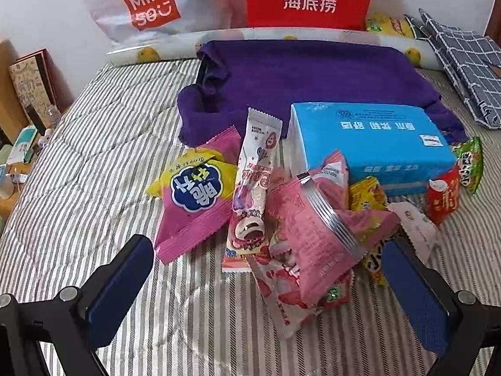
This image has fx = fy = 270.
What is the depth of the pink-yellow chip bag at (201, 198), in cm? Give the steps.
Actual span ~ 5.9 cm
Edge pixels: (173, 162), (221, 225)
Apparent span = sqrt((221 - 173)**2 + (225 - 162)**2) = 79 px
Distance from the camera = focal length * actual span / apparent span = 270 * 5.9 / 79 = 20.2 cm
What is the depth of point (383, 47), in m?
0.422
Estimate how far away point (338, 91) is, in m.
0.369
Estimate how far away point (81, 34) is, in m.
0.504
